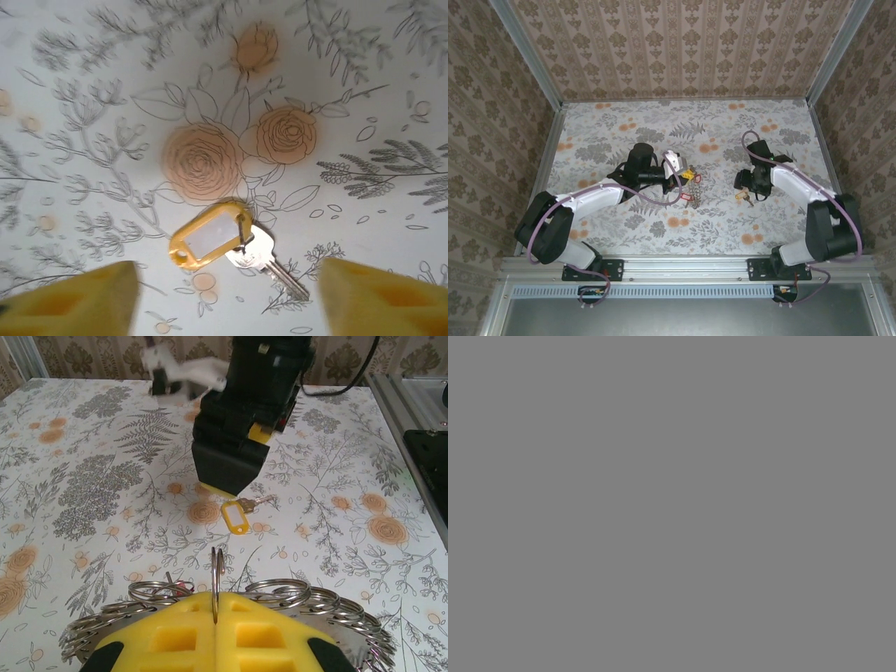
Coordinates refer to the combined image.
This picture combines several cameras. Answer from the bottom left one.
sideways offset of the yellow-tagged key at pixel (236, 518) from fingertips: right by 1.1 in
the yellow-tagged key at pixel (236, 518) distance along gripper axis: 8.8 in
